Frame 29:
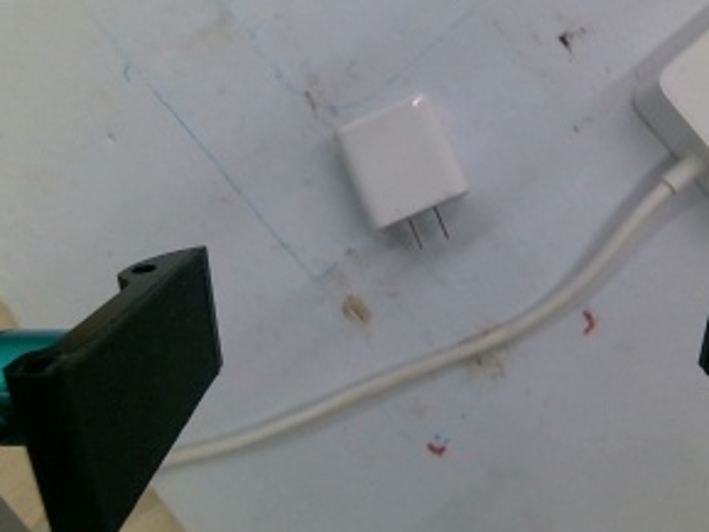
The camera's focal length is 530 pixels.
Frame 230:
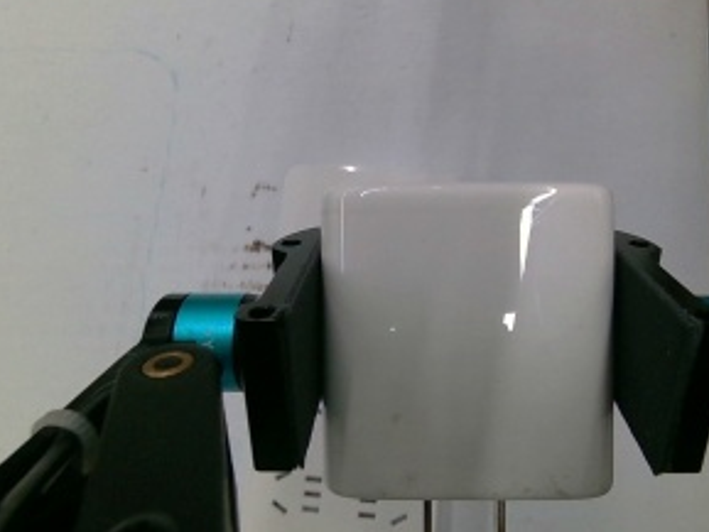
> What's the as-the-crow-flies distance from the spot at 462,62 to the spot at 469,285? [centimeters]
24.7 cm
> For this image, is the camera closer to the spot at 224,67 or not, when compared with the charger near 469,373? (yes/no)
No
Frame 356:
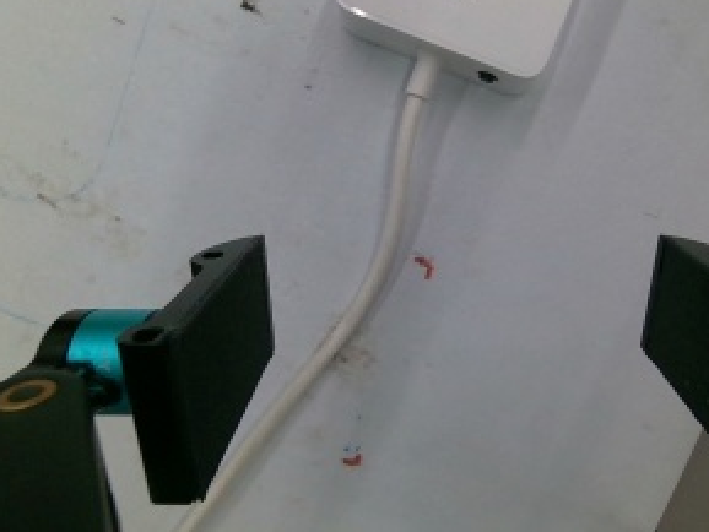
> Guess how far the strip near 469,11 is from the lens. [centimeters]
19.3 cm
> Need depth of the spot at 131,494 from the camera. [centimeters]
26.6 cm
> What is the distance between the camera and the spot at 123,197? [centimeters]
25.0 cm
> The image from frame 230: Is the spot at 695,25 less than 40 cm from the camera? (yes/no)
Yes
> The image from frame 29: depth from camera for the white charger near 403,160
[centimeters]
23.3 cm
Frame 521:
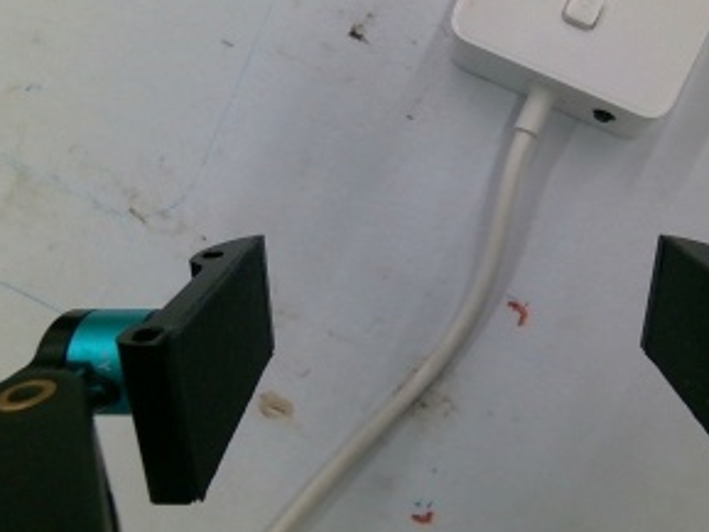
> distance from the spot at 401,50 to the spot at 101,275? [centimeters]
16.7 cm
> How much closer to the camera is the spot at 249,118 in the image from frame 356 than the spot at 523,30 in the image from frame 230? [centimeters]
5.2 cm
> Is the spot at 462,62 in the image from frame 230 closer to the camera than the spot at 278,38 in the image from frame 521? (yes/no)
No
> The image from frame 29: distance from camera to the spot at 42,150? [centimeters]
28.7 cm
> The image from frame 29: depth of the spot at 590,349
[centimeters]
24.6 cm
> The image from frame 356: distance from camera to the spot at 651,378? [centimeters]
22.6 cm
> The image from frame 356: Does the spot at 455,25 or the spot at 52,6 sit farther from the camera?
The spot at 52,6
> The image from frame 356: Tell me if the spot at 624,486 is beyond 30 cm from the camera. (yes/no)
No
